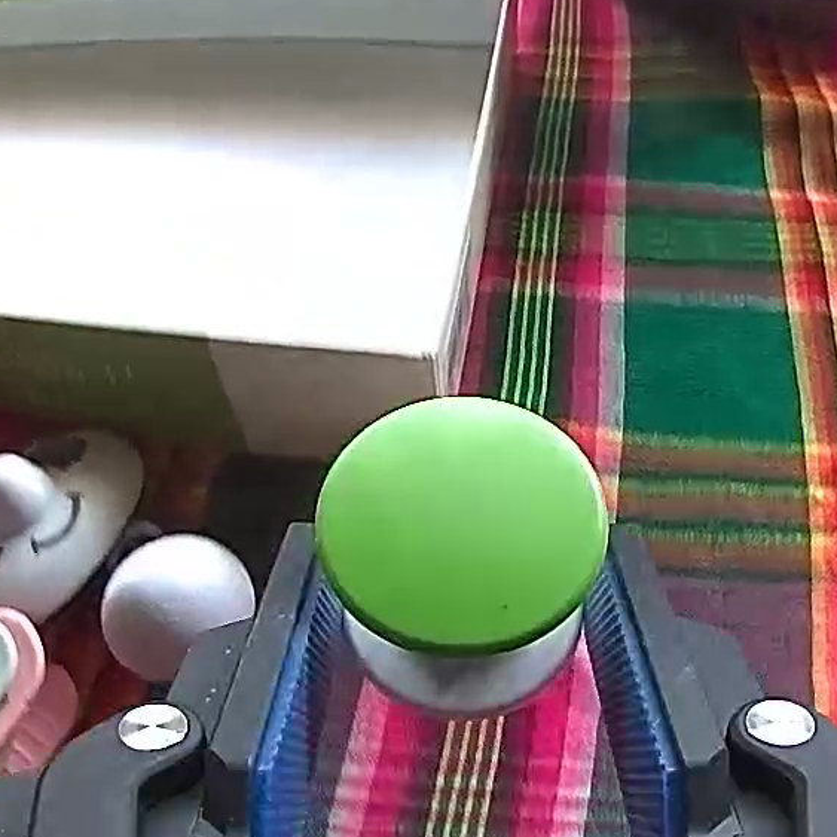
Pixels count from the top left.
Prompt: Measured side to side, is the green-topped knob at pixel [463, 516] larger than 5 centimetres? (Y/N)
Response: N.

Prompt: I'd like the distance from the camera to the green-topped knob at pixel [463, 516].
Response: 10.4 centimetres.

